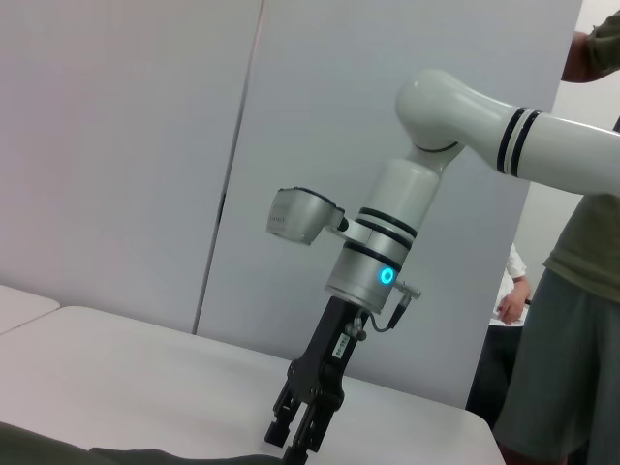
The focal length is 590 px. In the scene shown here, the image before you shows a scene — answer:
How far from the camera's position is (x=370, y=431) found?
2.121 feet

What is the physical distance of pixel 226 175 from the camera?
787 millimetres

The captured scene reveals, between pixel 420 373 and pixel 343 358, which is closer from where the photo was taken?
pixel 343 358

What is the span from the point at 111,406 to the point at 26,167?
40.4 cm

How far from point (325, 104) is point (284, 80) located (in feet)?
0.201

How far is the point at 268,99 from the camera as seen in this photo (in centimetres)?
76.6

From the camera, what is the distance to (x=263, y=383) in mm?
707

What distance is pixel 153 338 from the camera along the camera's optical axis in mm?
766

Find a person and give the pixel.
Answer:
(572, 320)

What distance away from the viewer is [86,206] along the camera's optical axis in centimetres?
81.3

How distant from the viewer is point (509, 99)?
736 millimetres

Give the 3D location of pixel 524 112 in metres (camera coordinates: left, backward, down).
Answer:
(-0.172, -0.464, -0.096)

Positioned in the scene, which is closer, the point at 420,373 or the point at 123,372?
the point at 123,372

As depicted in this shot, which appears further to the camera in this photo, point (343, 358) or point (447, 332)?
point (447, 332)

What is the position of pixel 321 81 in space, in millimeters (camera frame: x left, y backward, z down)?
(-23, -755, -197)

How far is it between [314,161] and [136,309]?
322mm

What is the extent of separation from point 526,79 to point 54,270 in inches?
26.48

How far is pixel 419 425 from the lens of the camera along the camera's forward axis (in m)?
0.694
